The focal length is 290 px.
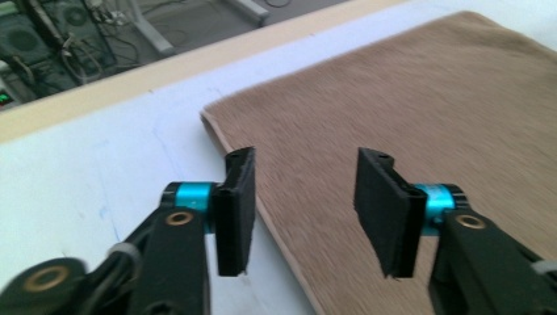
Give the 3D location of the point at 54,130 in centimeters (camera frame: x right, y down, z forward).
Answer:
(-20.0, -2.4, 25.3)

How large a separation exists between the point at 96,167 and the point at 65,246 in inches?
2.55

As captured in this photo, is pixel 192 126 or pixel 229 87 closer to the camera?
pixel 192 126

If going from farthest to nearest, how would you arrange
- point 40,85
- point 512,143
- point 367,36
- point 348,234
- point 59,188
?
1. point 40,85
2. point 367,36
3. point 512,143
4. point 59,188
5. point 348,234

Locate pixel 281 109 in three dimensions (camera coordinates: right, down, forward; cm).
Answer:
(0.3, -4.4, 26.3)

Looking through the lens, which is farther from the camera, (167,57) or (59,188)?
(167,57)

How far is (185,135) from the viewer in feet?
0.81

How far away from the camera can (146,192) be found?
0.21 meters

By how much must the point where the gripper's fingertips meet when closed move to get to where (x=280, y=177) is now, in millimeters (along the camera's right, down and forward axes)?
(-8, 8, 105)

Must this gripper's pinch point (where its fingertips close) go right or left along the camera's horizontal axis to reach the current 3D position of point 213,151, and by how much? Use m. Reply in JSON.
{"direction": "left", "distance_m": 0.063}

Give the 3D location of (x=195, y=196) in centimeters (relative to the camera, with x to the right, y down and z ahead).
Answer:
(-2.3, 1.1, 8.0)

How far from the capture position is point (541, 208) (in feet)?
0.66

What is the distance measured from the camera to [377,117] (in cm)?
25.7

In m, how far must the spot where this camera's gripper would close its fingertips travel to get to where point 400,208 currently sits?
0.04

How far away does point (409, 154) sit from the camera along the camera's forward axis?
0.761ft

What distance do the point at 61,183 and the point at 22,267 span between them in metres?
0.06

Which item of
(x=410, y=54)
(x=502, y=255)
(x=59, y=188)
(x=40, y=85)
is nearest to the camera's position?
(x=502, y=255)

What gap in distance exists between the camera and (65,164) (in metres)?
0.23

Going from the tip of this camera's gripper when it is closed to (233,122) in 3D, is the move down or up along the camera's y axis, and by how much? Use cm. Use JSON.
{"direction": "up", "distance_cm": 3.8}

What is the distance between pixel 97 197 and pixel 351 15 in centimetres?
36.1

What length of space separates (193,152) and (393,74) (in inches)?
8.27

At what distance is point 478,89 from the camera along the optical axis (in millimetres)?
277

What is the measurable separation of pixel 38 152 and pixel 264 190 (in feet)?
0.64

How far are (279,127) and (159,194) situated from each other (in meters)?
0.11

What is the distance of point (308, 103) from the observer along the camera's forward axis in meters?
0.27

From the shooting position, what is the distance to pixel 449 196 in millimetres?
80

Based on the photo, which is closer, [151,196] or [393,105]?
[151,196]
